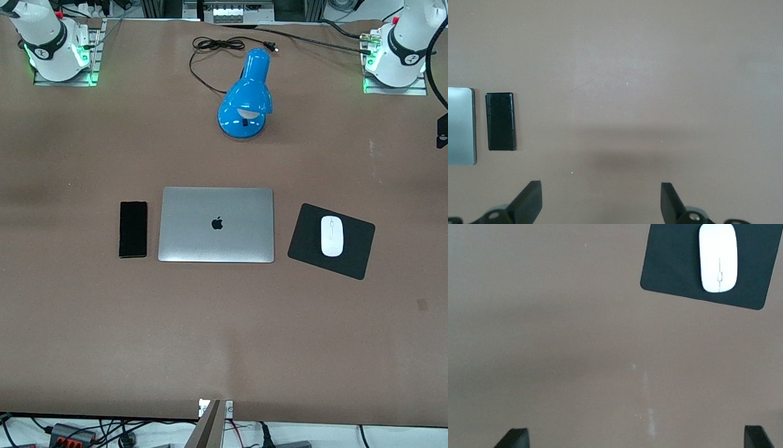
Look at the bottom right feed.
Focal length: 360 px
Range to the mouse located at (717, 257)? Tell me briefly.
About 566 mm.
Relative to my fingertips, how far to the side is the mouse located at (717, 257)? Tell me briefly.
For the mouse located at (717, 257): 98 mm right.
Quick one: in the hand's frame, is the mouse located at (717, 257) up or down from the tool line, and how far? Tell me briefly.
The mouse located at (717, 257) is 88 mm up.
